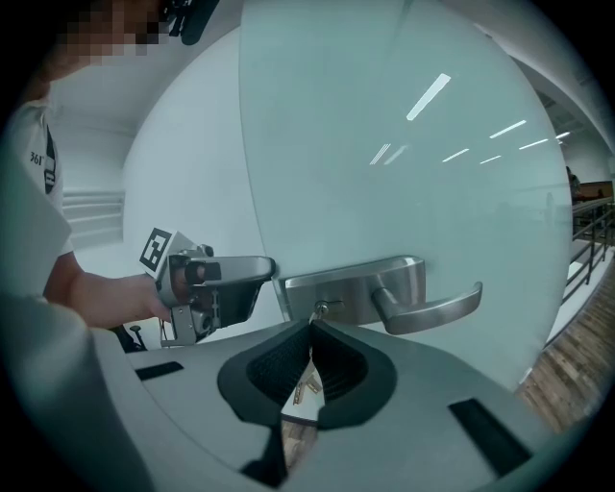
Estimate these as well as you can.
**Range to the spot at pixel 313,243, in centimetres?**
Its depth is about 16.6 centimeters.

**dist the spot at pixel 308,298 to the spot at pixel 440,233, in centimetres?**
Approximately 17.4 centimeters.

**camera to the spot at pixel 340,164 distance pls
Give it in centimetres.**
Approximately 14.6 centimeters.

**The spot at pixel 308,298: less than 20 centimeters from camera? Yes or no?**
yes

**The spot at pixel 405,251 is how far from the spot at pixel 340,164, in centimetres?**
approx 12.1 centimeters

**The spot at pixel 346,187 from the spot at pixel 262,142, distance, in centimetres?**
Just about 12.3 centimeters.

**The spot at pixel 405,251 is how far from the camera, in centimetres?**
That's 14.7 centimeters.

